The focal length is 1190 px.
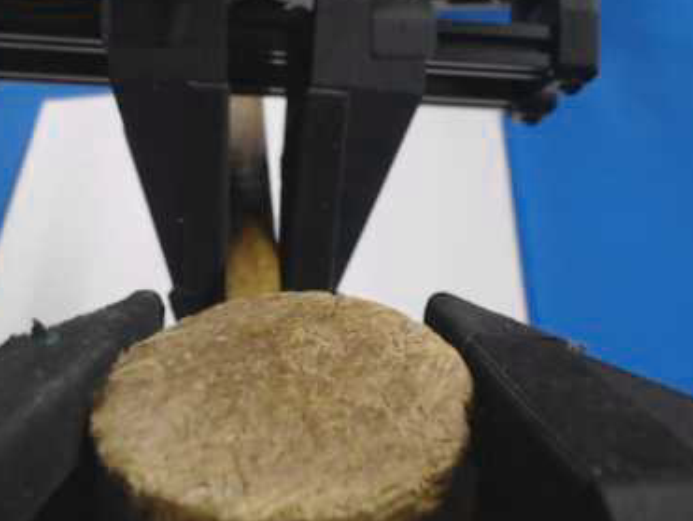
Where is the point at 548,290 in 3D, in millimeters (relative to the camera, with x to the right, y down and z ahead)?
(77, 11, 457)

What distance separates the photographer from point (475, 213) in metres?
0.49

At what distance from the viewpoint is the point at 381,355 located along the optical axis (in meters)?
0.13

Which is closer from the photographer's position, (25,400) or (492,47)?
(25,400)

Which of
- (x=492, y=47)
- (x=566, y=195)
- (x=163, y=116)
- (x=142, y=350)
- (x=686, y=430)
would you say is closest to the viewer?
(x=686, y=430)

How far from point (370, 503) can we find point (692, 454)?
0.03m

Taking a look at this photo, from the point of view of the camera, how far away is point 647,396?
116 mm

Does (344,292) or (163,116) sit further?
(344,292)

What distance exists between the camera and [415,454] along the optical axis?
114mm

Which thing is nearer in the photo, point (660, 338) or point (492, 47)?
point (492, 47)

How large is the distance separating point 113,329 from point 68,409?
0.02 metres

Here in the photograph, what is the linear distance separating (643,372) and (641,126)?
0.14 m

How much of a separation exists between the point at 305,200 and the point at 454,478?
116 millimetres

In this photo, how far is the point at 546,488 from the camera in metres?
0.11

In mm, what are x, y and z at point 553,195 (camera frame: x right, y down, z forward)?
(85, -27, 496)

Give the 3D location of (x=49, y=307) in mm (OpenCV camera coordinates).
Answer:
(-120, 19, 475)

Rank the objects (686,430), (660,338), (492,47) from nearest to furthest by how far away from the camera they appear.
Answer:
(686,430)
(492,47)
(660,338)

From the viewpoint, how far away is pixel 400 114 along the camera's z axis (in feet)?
0.72

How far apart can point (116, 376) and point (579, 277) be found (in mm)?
348

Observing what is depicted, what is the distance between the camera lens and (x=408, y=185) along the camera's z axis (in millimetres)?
506

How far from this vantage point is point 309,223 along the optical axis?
0.742ft

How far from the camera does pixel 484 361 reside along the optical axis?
130mm

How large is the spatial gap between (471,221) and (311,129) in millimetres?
274
